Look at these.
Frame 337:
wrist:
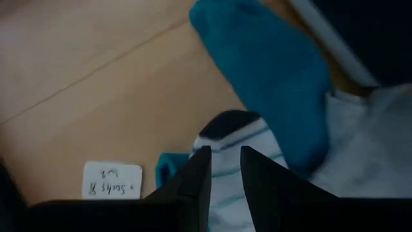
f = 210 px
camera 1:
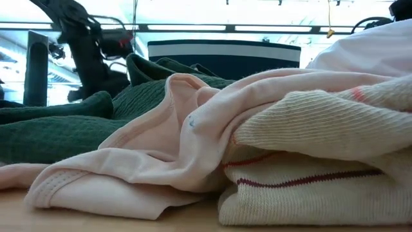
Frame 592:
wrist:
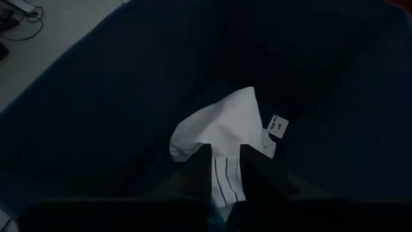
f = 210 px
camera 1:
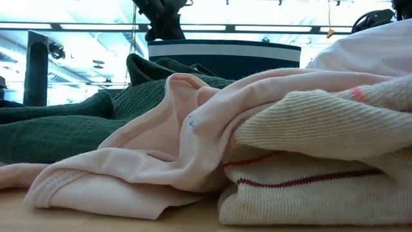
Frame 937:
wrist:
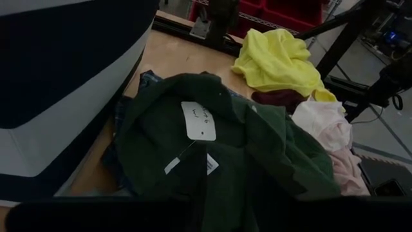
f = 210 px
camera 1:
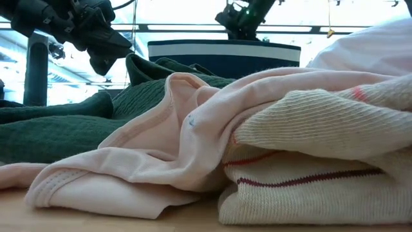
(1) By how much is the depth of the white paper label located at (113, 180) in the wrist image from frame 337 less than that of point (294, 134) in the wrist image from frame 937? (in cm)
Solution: 14.5 centimeters
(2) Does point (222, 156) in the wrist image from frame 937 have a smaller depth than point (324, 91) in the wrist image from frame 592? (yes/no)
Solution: yes
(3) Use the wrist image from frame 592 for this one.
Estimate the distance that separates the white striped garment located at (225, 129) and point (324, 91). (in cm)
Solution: 19.2 centimeters
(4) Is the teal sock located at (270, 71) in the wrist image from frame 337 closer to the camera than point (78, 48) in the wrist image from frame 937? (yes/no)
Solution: no
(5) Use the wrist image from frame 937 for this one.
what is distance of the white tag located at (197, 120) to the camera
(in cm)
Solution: 21.6 centimeters
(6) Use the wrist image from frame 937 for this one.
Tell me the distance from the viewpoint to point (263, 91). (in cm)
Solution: 53.4 centimeters
